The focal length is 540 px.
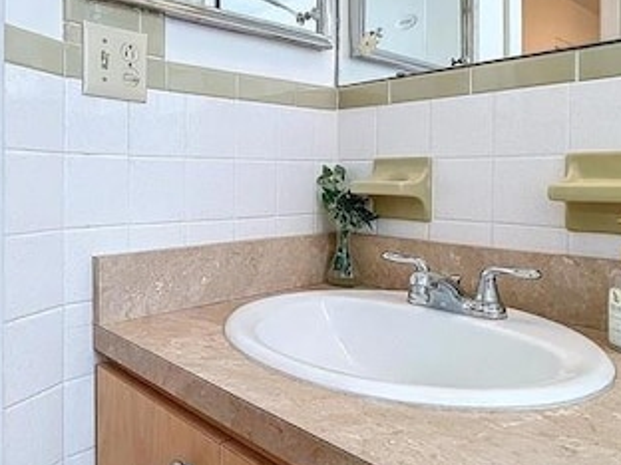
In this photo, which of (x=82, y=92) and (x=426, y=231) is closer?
(x=82, y=92)

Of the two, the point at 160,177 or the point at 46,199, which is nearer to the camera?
the point at 46,199

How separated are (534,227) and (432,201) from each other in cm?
17

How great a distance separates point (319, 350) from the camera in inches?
36.7

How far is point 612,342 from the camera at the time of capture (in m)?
0.81

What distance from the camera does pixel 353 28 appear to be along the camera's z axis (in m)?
1.20

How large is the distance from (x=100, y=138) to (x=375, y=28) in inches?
28.5

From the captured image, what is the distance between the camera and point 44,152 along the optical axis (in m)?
0.68

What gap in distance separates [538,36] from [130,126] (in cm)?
72

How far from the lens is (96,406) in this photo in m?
0.80

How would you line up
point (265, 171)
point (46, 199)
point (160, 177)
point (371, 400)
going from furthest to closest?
point (265, 171)
point (160, 177)
point (46, 199)
point (371, 400)

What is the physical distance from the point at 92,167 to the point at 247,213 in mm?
341

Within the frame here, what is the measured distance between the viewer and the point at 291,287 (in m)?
1.11

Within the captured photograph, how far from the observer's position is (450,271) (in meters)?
1.05

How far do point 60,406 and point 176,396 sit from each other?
235 millimetres

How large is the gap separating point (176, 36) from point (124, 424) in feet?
2.00

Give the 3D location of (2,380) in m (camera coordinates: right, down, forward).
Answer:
(-0.40, 0.19, 0.65)

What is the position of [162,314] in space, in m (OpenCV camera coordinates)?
(-0.24, 0.13, 0.86)

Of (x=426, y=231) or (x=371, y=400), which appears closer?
(x=371, y=400)

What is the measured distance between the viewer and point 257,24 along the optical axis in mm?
978

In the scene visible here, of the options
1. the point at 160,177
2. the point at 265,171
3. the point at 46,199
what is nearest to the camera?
the point at 46,199

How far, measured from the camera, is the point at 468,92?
1010mm

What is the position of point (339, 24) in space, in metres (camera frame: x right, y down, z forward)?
(0.06, -0.46, 1.18)
